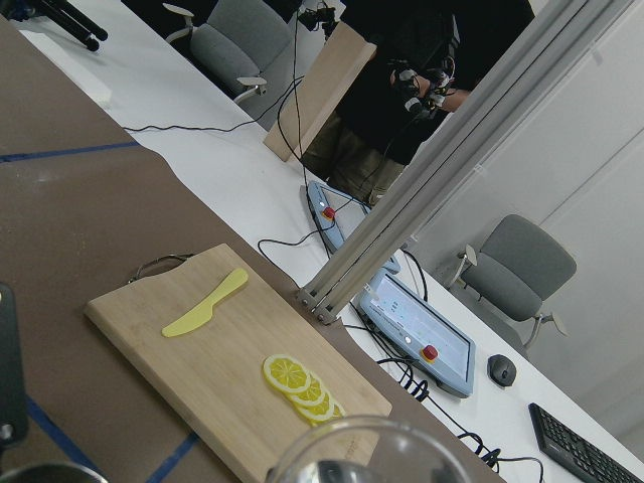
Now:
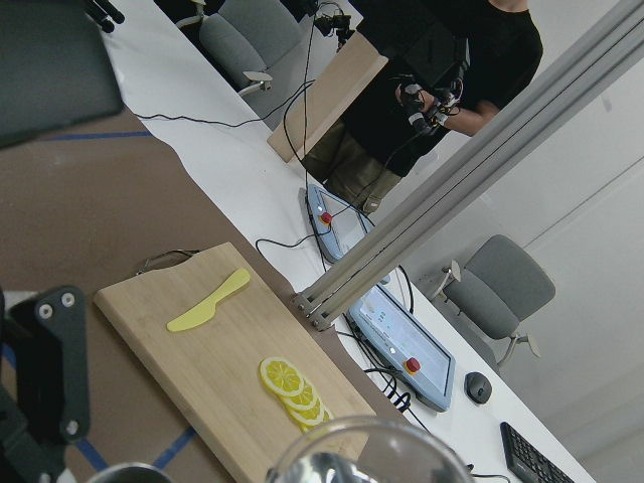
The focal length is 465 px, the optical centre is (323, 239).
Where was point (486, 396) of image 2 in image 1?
[511, 379]
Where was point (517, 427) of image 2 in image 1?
[547, 407]
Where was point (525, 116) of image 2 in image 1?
[511, 78]
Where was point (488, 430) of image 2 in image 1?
[516, 412]
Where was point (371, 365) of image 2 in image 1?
[386, 356]
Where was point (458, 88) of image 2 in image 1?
[450, 66]
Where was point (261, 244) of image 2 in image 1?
[263, 244]
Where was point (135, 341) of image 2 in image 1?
[129, 350]
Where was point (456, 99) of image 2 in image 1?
[449, 78]
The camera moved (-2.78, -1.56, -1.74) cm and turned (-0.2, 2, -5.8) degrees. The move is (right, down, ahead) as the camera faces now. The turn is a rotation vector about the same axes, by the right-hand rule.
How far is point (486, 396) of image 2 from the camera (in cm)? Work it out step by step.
Same point in image 1: (511, 379)
Lens distortion: small
Without the rotation = (511, 379) rotated by (0.2, -2, 5.8) degrees = (477, 393)
Disparity in x = 477 - 486 = -9 px, too small to triangulate
Depth by eye: about 116.1 cm
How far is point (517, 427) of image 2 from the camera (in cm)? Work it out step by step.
Same point in image 1: (547, 407)
Lens distortion: small
Without the rotation = (547, 407) rotated by (0.2, -2, 5.8) degrees = (509, 423)
Disparity in x = 509 - 517 = -8 px, too small to triangulate
Depth by eye: about 122.1 cm
